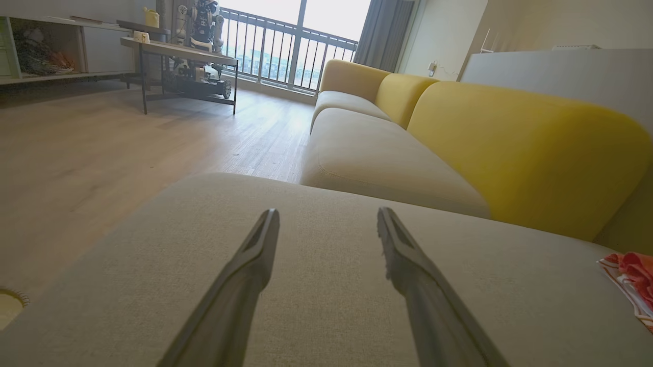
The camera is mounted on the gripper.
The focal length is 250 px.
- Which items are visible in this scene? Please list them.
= Gripper fingers, sofa, table, shelving, curtain, window, railing, red cloth
- If I'm looking through this camera, how far away is the point at [146, 303]? Answer in centimeters. No need to be exact. Leave out the unit.
= 22
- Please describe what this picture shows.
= The picture shows two gripper fingers above a grey cushioned surface in a living room, with a yellow-backed sofa, a low table and a large window beyond.
- between the yellow sofa at [510, 153] and the point at [216, 199] which is further from camera
= yellow sofa at [510, 153]
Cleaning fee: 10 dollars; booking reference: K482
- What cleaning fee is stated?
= 10 dollars
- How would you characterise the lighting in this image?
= Daylight from a bright, overexposed window
